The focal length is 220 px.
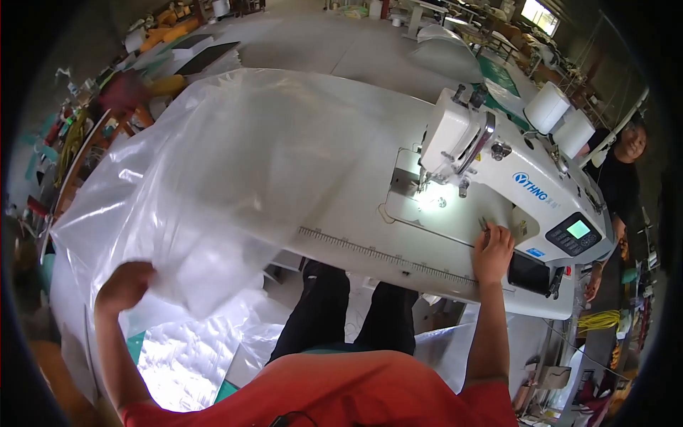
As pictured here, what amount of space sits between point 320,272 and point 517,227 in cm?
49.6

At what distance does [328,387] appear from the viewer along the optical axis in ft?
0.680

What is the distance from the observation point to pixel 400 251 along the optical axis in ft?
1.245

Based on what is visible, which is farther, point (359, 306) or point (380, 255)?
point (359, 306)

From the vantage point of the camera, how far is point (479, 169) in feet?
0.872

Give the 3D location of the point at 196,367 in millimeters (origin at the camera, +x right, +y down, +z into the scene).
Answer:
(-703, 724, 735)

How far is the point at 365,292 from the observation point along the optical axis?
3.247ft

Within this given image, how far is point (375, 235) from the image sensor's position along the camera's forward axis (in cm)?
39.0

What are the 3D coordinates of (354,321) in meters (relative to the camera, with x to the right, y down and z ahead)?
(0.075, 0.471, 0.960)

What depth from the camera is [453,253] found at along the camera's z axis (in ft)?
1.239

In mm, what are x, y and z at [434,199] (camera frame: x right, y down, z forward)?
(198, -45, 418)

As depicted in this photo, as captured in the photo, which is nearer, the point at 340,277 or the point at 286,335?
the point at 286,335

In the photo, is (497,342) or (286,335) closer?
(497,342)

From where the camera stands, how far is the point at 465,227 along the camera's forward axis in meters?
0.398

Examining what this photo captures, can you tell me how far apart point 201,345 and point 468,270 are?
3.776ft

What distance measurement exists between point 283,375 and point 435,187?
43.8 cm

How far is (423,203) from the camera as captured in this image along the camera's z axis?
1.359 ft

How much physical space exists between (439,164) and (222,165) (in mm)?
397

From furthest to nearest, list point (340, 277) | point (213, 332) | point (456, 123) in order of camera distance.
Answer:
point (213, 332), point (340, 277), point (456, 123)

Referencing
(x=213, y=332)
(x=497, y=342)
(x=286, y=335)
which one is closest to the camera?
(x=497, y=342)

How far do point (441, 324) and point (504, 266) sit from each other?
0.700 meters

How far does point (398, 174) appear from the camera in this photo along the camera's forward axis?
17.19 inches

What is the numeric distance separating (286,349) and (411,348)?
320mm
